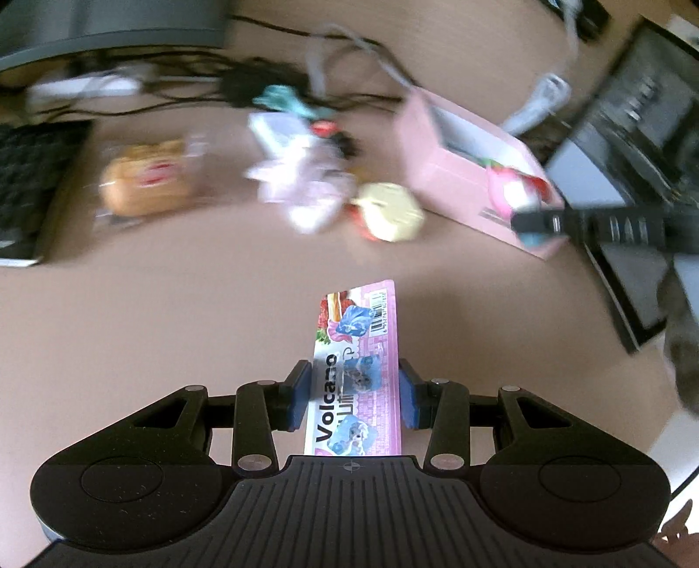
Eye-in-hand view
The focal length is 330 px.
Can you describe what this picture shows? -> A black gripper with blue fingertips holds a colorful package labeled "Volcano" above a desk with a wrapped bun, a pink box, a keyboard and assorted small items, while another gripper holds something at the right.
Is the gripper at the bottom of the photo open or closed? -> Closed around a package.
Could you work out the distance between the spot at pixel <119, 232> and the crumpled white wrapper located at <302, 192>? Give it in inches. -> 5.3 in
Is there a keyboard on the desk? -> Yes, part of a black keyboard is visible on the left.
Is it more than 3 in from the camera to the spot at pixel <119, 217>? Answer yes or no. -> yes
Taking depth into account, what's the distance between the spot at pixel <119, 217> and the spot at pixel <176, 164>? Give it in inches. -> 2.2 in
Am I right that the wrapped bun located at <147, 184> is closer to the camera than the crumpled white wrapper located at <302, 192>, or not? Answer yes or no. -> yes
